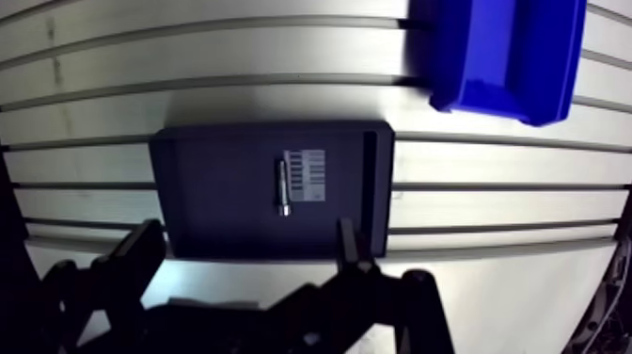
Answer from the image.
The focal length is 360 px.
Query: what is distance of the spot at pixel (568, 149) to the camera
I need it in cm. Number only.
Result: 31.6
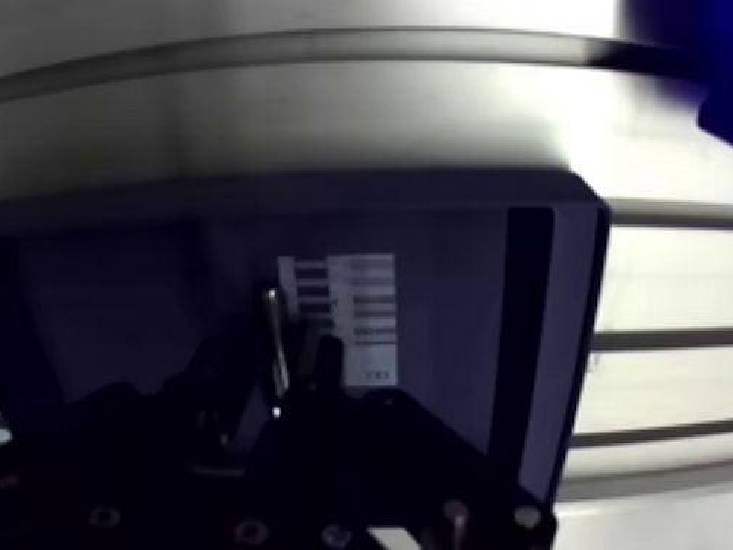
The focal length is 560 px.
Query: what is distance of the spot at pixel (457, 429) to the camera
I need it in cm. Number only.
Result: 19.9
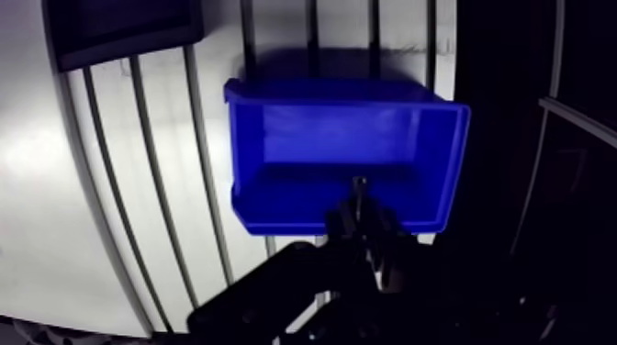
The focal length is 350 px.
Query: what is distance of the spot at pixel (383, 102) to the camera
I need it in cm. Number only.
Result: 21.4
